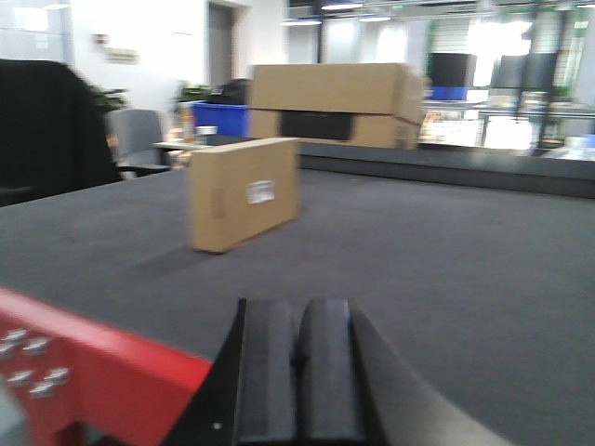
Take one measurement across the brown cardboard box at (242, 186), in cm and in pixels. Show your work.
Physical size ≈ 14.2 cm
Endpoints: (241, 143), (245, 239)
Size in pixels = √((245 - 241)² + (239 - 143)²) = 96 px
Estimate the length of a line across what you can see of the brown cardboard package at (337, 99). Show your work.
Physical size ≈ 20.3 cm
Endpoints: (335, 142), (340, 64)
Size in pixels = √((340 - 335)² + (142 - 64)²) = 78 px
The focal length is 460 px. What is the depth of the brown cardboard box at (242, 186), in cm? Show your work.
Distance from the camera = focal length × physical size / size in pixels = 460 × 14.2 / 96 = 68.0 cm
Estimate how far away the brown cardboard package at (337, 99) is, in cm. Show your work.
Distance from the camera = focal length × physical size / size in pixels = 460 × 20.3 / 78 = 119.7 cm
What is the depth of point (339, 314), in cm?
10.5
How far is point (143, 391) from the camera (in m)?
0.371
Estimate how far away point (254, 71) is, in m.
1.352
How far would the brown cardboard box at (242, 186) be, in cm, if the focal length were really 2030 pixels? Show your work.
Distance from the camera = focal length × physical size / size in pixels = 2030 × 14.2 / 96 = 300.3 cm
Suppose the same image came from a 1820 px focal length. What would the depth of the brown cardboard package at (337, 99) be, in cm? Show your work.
Distance from the camera = focal length × physical size / size in pixels = 1820 × 20.3 / 78 = 473.7 cm
